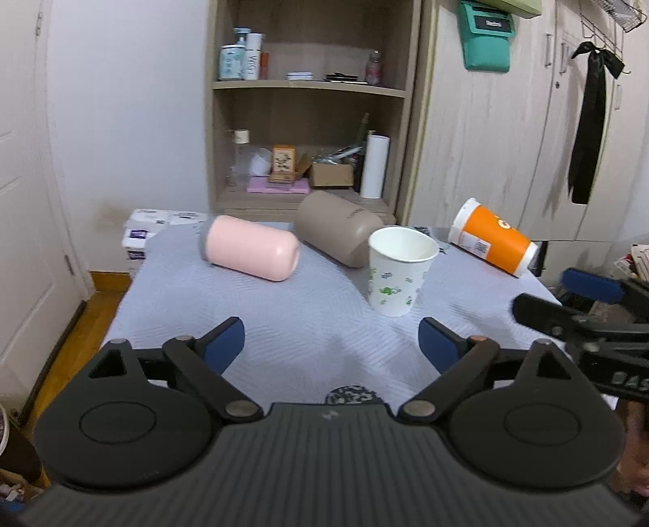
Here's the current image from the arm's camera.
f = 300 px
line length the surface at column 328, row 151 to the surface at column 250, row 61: 43.5 cm.
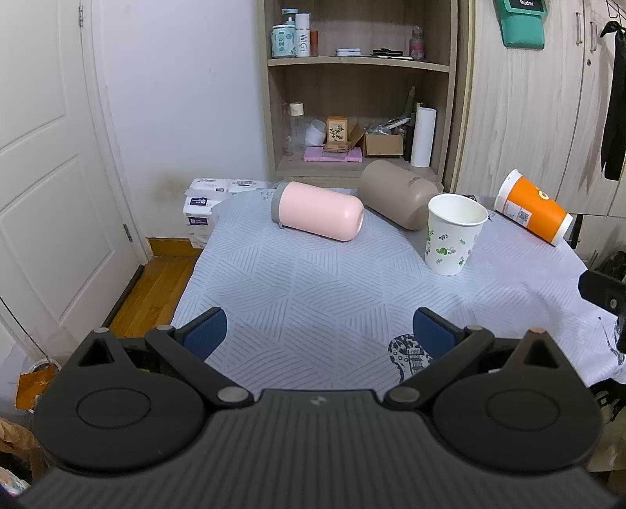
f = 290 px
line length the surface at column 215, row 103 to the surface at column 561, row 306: 121.5 cm.
